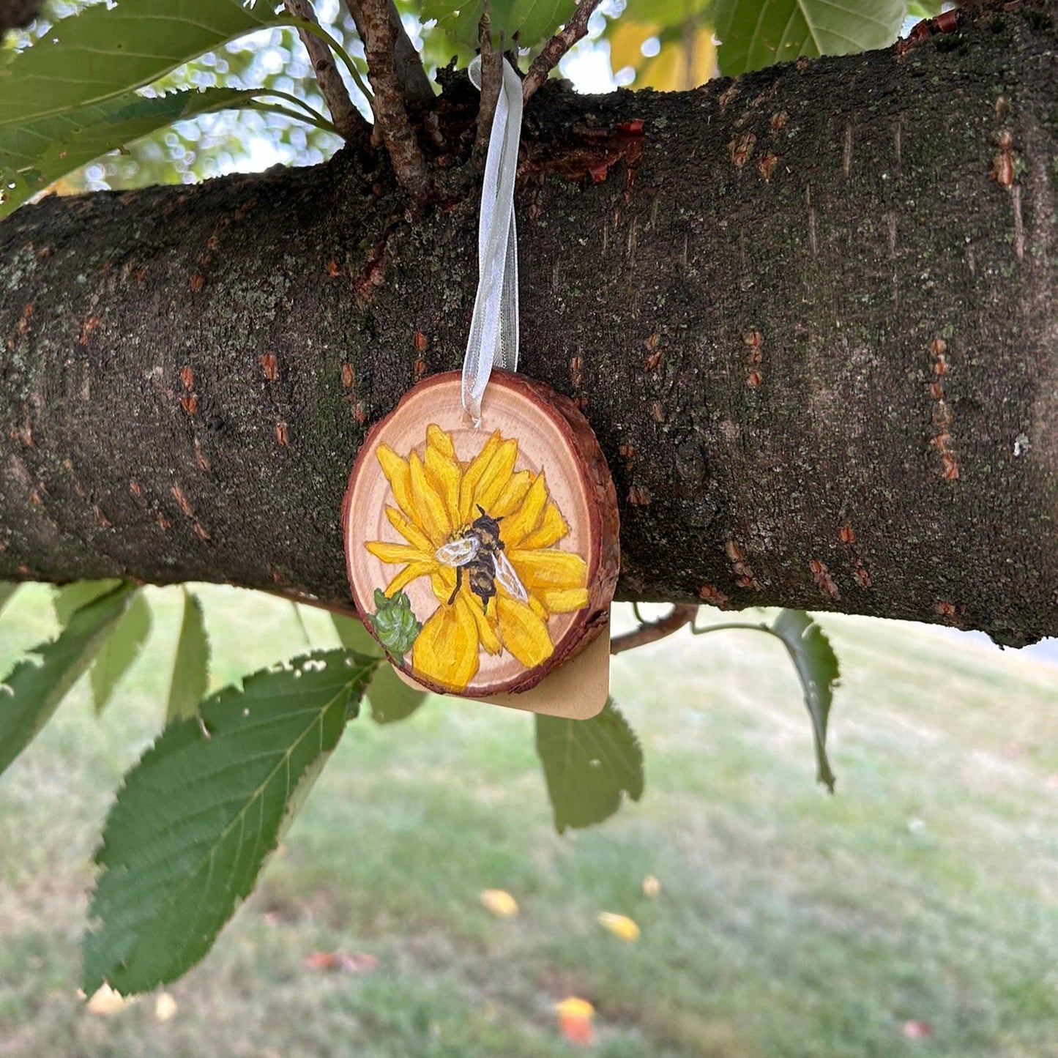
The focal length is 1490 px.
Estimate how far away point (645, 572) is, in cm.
30.9
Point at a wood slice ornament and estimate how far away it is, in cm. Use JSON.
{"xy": [485, 542], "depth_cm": 30.6}
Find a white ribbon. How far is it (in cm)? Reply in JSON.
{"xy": [494, 250], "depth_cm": 29.5}
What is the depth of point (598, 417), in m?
0.29
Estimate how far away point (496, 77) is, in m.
0.30
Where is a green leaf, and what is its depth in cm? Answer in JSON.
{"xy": [211, 816], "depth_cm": 38.2}
